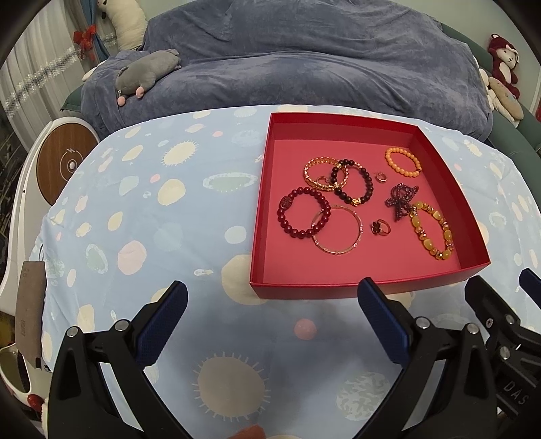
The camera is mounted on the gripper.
- nearer item, the purple beaded bow at column 401, row 200 vs the shallow red box at column 345, row 291: The shallow red box
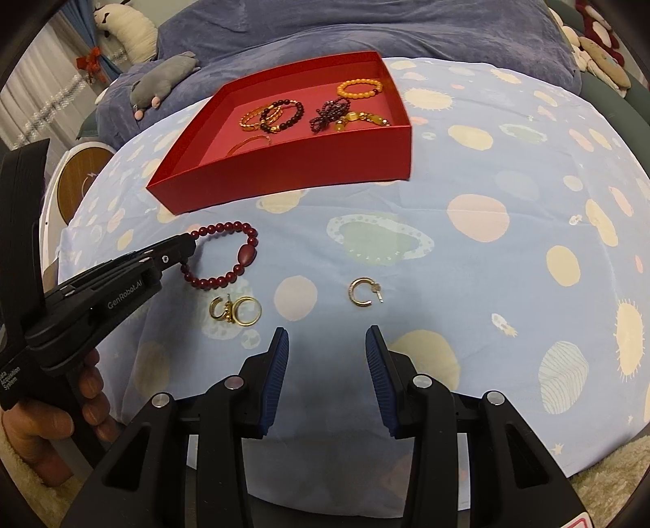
- nearer item, the box at column 293, row 171 vs pixel column 477, row 261: Pixel column 477, row 261
